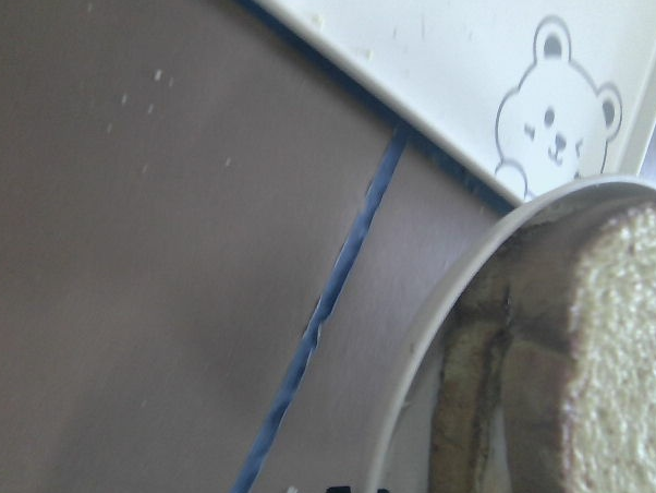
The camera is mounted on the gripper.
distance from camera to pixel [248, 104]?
Approx. 21.2 cm
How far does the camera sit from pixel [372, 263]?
Approx. 25.5 cm
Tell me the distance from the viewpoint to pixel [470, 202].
Approx. 28.5 cm
